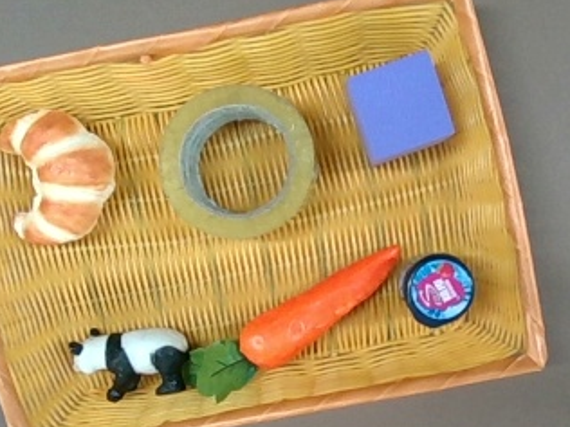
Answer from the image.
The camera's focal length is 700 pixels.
Prompt: Which half of the photo, left or right, would you crop off to get rid of the part of the basket near column 147, row 269?
Response: left

Prompt: A snug case is made for the tape and another for the basket near column 147, row 269. Which case should the gripper reach for to store the tape, the bigger box or the smaller box?
Response: the smaller box

Prompt: Which one would leave less free room on a small plate if set down on it, the tape or the basket near column 147, row 269?
Response: the basket

